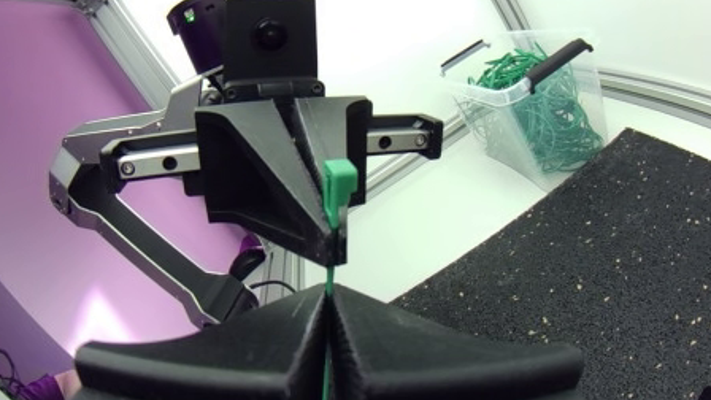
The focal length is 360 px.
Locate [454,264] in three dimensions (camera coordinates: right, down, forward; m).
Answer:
(0.130, 0.084, 0.457)

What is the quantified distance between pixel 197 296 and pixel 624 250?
1.638 ft

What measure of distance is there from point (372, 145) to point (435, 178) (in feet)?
1.78

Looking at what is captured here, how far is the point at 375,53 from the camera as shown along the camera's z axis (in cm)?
71.8

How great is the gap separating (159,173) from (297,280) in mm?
540

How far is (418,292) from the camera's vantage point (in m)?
0.45

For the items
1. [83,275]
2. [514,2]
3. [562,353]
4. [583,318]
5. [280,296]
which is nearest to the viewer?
[562,353]

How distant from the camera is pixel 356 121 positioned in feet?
0.51

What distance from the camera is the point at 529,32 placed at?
49.4 cm

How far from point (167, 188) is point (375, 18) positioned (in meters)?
2.05

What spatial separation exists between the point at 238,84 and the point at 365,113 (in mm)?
63

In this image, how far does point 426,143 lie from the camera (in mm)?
178

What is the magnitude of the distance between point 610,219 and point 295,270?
539mm

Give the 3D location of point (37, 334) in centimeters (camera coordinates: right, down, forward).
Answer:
(-112.6, 49.1, 84.4)

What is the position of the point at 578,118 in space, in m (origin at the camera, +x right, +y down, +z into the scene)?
(0.307, -0.110, 0.417)

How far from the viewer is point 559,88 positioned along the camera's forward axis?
0.40 meters

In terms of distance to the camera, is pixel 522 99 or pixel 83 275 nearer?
pixel 522 99

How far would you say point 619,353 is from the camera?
22.8cm

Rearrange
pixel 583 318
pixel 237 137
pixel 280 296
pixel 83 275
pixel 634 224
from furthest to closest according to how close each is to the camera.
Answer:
pixel 83 275 → pixel 280 296 → pixel 634 224 → pixel 583 318 → pixel 237 137

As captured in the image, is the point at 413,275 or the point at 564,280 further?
the point at 413,275

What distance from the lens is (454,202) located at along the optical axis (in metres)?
0.59

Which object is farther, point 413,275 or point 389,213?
point 389,213

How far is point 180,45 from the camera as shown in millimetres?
650
